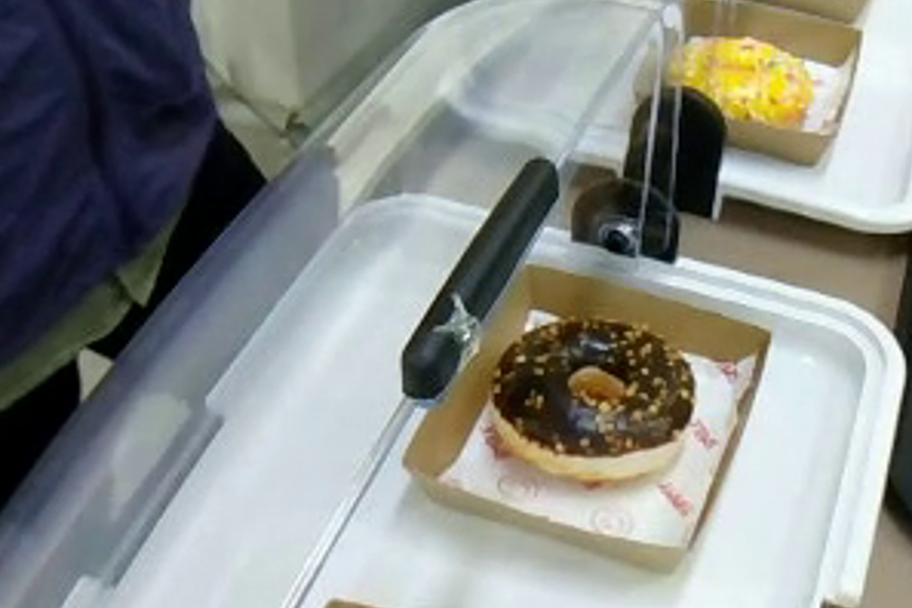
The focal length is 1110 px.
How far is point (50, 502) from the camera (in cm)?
42.6
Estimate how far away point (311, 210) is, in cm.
55.7
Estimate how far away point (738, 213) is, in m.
0.65
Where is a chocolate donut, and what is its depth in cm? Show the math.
Position in the image: (594, 400)
Opposite edges: (492, 400), (692, 400)
Size in the image = 692 − 492 = 200 px
Real size ≈ 9.1 cm
Distance = focal length × real size ÷ size in the image = 1110 × 9.1 ÷ 200 = 50.5 cm
